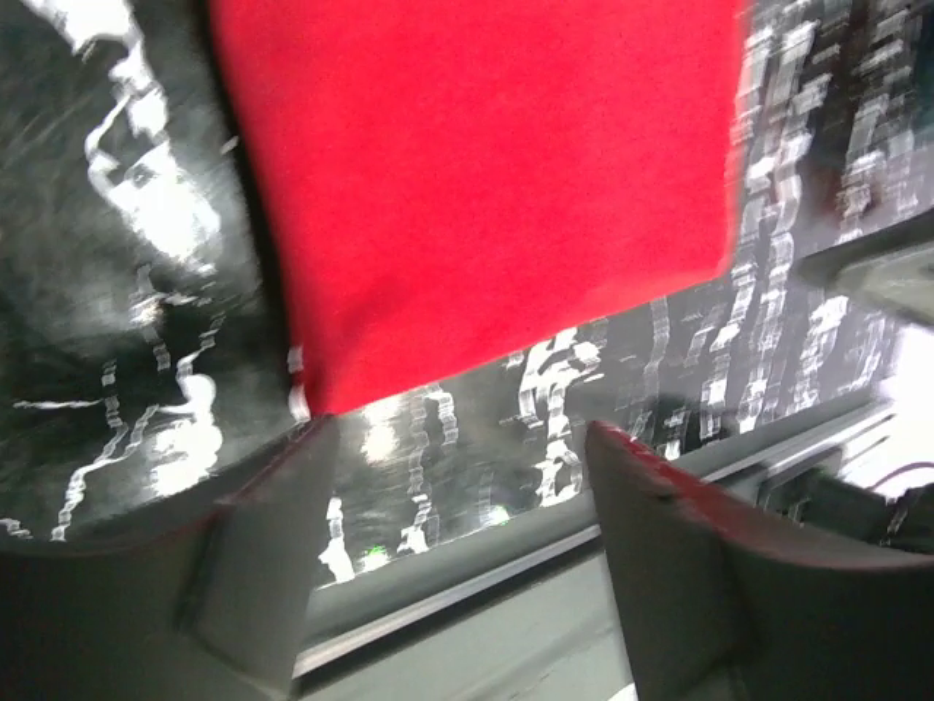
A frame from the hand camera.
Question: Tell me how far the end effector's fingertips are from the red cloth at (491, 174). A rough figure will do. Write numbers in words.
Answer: Nine centimetres

